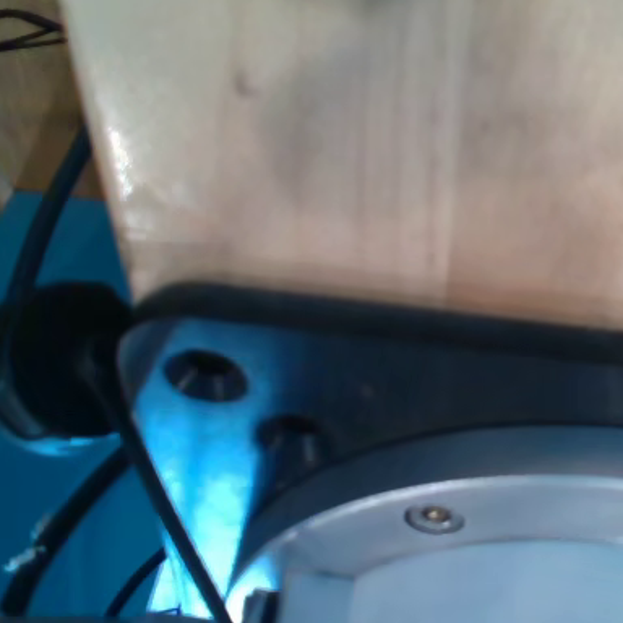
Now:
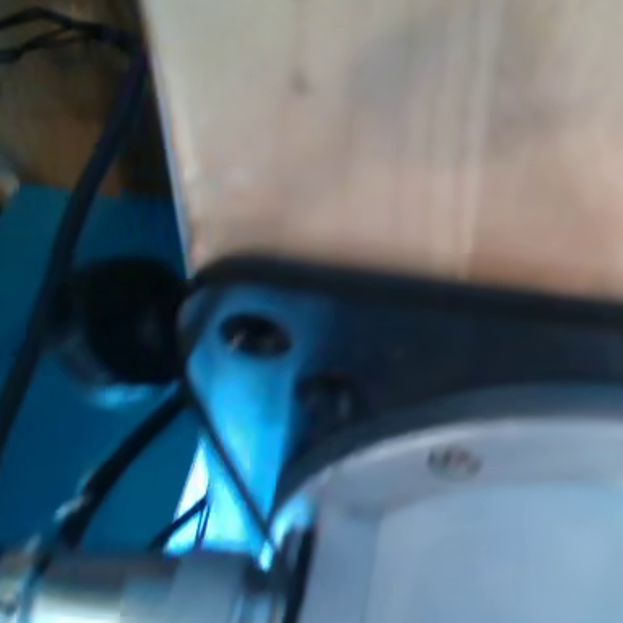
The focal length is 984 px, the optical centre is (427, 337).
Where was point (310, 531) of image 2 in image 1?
[274, 599]
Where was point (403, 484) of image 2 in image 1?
[376, 541]
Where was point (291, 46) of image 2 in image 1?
[228, 39]
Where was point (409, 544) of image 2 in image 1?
[383, 612]
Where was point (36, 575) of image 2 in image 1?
out of view
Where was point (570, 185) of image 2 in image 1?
[559, 200]
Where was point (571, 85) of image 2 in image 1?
[558, 81]
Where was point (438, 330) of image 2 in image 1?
[413, 366]
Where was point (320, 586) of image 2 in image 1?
out of view
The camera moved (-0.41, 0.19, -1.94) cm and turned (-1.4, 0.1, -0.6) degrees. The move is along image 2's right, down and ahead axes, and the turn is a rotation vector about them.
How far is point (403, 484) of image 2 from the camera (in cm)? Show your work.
Same point in image 1: (376, 541)
Lens distortion: small
With the camera's turn undone = (376, 541) rotated by (1.4, -0.1, 0.6) degrees = (373, 516)
Disparity in y = 516 - 484 = 32 px
Pixels from centre = 516 - 337 = 179 px
Depth = (focal length * move down - pixels from centre * move ahead) / disparity = (984 * 0.19 - 179 * (-1.94)) / 32 = (186.96 - (-347.26)) / 32 = 534.22 / 32 = 16.7 cm
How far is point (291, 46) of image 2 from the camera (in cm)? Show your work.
Same point in image 1: (228, 39)
Lens distortion: small
With the camera's turn undone = (228, 39) rotated by (1.4, -0.1, 0.6) degrees = (228, 10)
Disparity in x = 228 - 291 = -63 px
Pixels from centre = 228 - 427 = -199 px
Depth = (focal length * move right - pixels from centre * move ahead) / disparity = (984 * (-0.41) - (-199) * (-1.94)) / (-63) = (-403.44 - 386.06) / (-63) = -789.5 / (-63) = 12.5 cm
